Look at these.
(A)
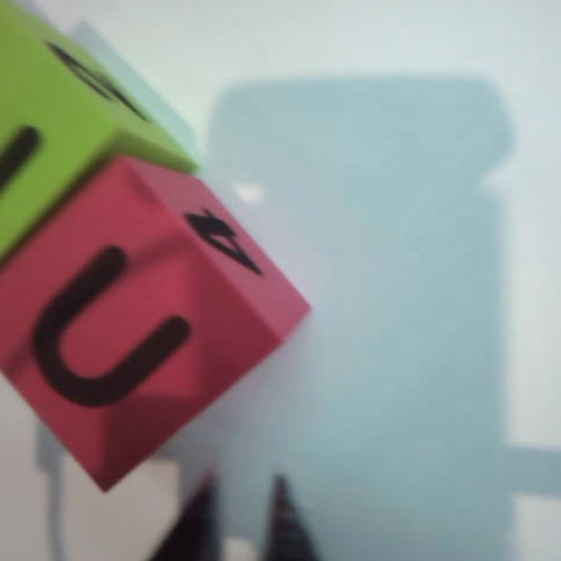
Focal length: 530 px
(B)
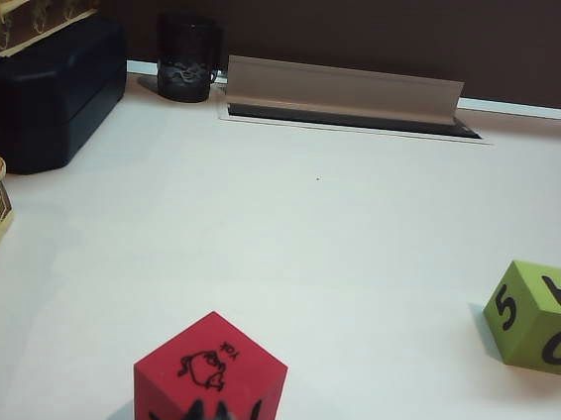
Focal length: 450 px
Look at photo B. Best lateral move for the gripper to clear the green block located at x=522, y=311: left.
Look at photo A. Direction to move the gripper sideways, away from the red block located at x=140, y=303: right.
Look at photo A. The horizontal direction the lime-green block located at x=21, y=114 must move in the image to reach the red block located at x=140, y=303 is right.
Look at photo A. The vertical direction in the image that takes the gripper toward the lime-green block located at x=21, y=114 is up.
